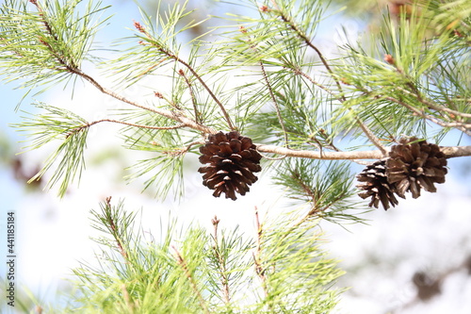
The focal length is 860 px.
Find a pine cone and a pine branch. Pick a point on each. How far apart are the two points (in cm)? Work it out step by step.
Pine cone: pixel (229, 163), depth ~ 59.7 cm
Pine branch: pixel (125, 123), depth ~ 61.6 cm
Gap in the image plane ~ 7.9 cm
Depth gap = 61.6 - 59.7 = 1.9 cm
Distance = sqrt(gap in the image plane**2 + depth gap**2) = sqrt(7.9**2 + 1.9**2) = 8.1 cm
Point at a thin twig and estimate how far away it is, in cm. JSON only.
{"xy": [114, 95], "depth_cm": 60.7}
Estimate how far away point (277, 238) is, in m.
0.585
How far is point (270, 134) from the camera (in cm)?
72.1
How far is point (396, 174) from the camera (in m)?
0.558
